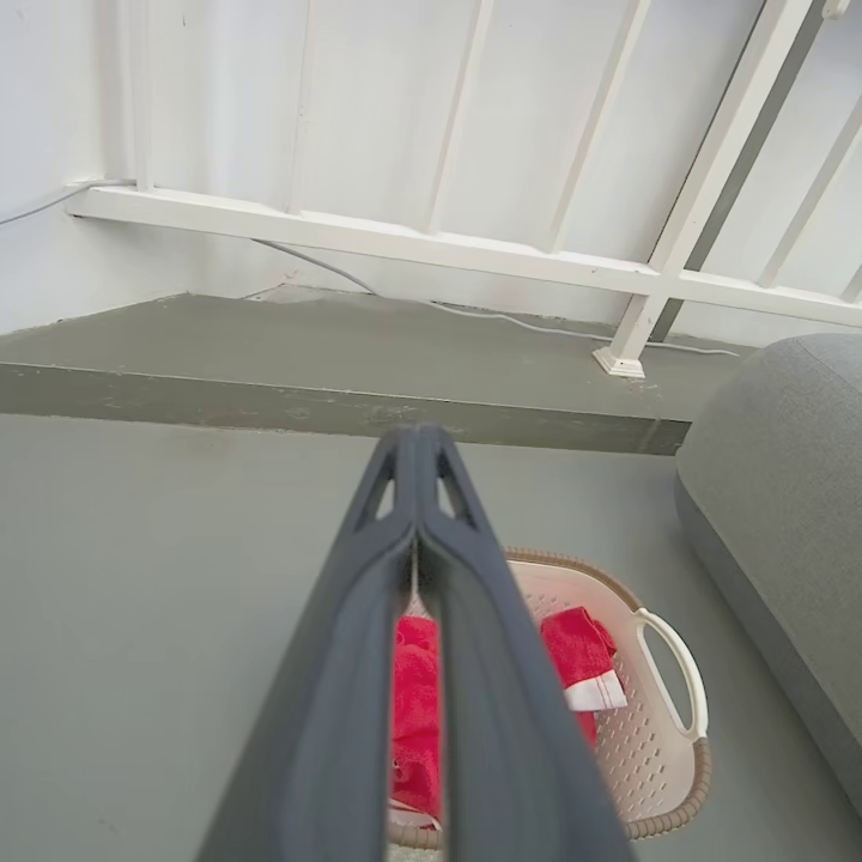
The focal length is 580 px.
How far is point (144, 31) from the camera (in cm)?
64.7
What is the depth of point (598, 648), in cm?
49.4
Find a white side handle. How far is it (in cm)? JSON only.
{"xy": [696, 732], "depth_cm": 40.8}
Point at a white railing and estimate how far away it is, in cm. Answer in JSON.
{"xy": [659, 279], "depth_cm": 89.8}
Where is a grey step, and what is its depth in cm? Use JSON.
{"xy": [333, 363], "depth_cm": 83.9}
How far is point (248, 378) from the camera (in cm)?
76.6
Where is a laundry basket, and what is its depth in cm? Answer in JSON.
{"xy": [653, 750], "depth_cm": 43.7}
